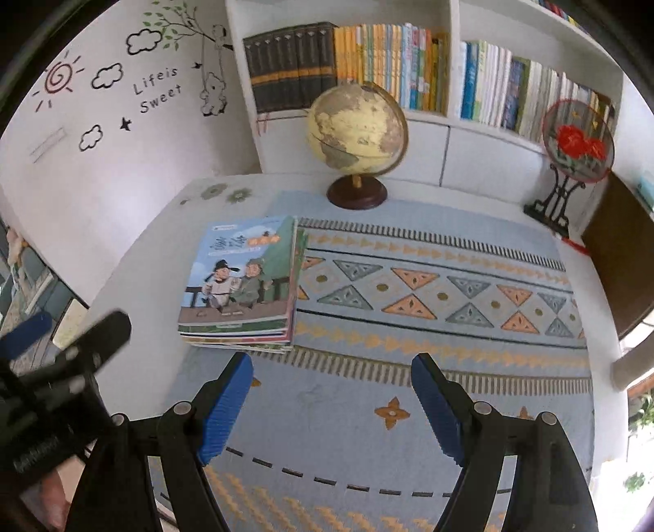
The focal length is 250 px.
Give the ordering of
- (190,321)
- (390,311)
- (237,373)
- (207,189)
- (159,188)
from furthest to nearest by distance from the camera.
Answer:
(159,188) → (207,189) → (390,311) → (190,321) → (237,373)

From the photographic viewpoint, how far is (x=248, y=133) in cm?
210.4

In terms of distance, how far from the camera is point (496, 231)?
1.502 feet

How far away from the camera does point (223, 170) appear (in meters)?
1.951

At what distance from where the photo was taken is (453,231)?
1.519 ft

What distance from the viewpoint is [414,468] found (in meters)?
0.232

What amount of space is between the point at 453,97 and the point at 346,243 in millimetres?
427

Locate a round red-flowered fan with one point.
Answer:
[578, 141]

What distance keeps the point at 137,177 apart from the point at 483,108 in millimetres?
1754

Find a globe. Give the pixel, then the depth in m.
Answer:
(358,127), 0.350 m

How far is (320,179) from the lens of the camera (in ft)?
2.005

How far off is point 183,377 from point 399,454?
12.71 inches

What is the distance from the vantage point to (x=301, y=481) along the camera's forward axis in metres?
0.234

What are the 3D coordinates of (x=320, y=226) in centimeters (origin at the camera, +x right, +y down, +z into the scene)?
(-1.9, -12.6, 49.5)

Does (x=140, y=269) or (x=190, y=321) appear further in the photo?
(x=140, y=269)

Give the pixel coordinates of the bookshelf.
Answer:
(409, 61)

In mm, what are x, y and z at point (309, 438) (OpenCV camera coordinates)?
(-25, 182, 268)

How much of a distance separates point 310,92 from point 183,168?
5.018 feet

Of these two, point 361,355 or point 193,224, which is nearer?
point 361,355

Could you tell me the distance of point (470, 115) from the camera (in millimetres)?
427
